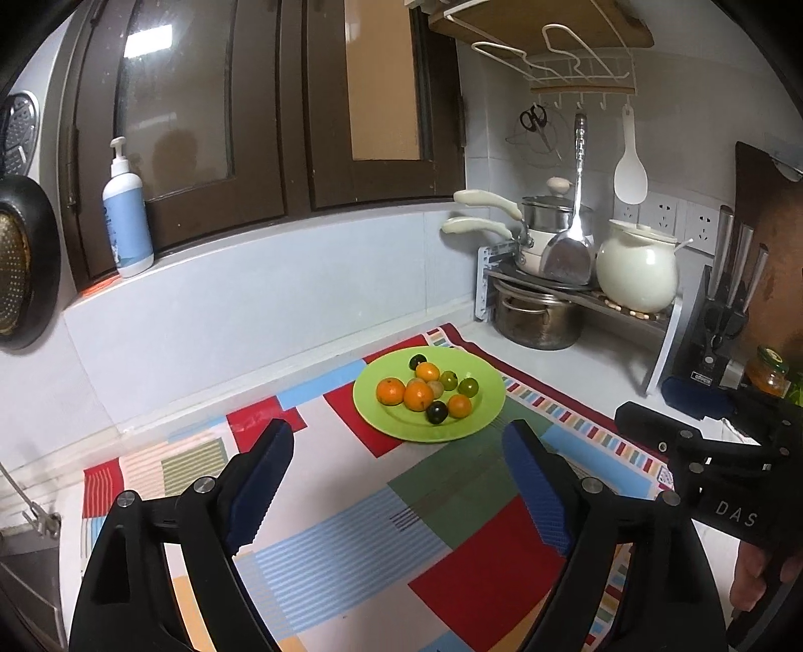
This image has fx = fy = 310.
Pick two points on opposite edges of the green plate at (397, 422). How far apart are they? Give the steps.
Real span ≈ 21.6 cm
Edge pixels: (353, 392), (505, 397)
Span in pixels = √((505 - 353)² + (397 - 392)²) = 152 px
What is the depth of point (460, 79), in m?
0.489
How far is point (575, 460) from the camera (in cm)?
31.5
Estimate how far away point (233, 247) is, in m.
0.344
